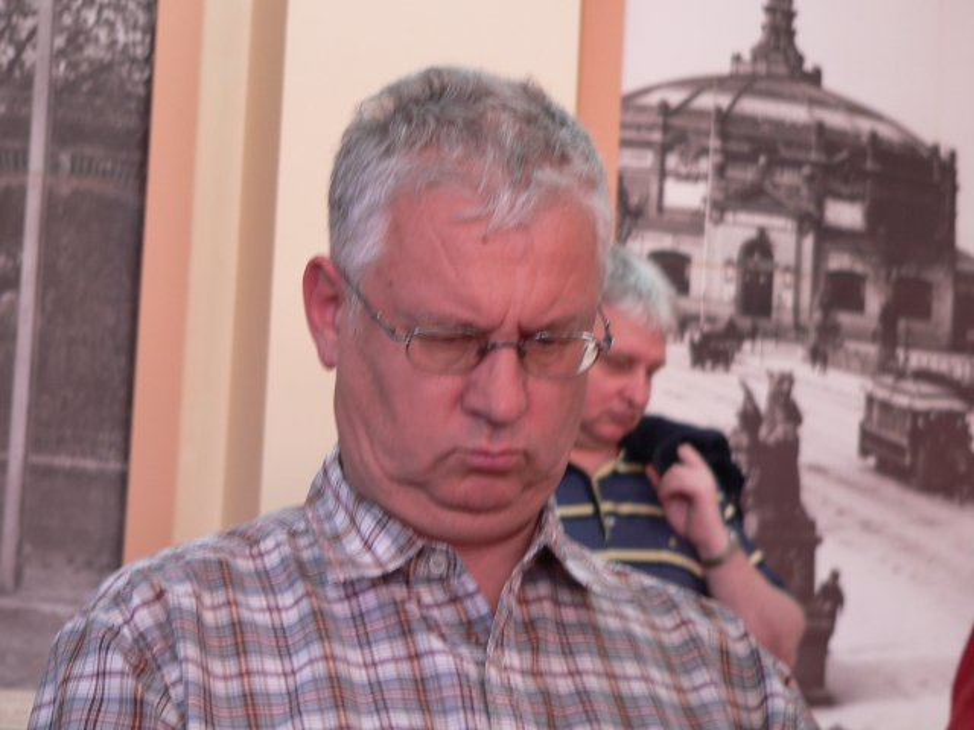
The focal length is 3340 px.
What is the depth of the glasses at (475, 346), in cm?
208.0
